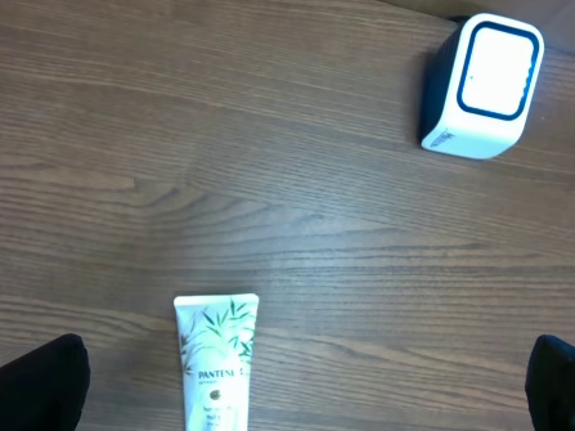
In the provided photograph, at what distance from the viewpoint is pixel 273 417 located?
393mm

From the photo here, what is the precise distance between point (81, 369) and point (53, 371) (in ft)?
0.040

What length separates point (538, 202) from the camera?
469 mm

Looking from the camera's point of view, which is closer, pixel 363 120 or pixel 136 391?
pixel 136 391

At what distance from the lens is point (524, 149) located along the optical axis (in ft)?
1.559

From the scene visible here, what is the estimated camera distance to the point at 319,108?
441 mm

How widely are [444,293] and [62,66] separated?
17.55 inches

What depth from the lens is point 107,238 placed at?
0.391 m

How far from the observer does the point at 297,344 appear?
405 millimetres

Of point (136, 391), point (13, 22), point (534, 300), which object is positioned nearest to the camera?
point (136, 391)

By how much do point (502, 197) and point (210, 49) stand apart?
357 millimetres

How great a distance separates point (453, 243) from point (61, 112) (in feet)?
1.366

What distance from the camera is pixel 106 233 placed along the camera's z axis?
392 millimetres

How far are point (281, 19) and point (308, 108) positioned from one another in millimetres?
103

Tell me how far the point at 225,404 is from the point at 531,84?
416 millimetres

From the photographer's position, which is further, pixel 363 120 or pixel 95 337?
pixel 363 120

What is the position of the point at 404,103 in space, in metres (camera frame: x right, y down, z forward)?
(0.130, -0.124, 0.458)

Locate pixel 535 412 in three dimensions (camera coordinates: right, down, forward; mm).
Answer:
(52, 41, 86)

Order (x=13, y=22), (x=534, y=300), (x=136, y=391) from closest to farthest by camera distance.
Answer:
(x=136, y=391) → (x=13, y=22) → (x=534, y=300)

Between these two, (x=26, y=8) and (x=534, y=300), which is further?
(x=534, y=300)

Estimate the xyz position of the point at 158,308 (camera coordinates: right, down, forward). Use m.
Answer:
(-0.118, 0.085, 0.390)

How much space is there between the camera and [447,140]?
42.3 cm

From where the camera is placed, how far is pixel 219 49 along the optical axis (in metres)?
0.432
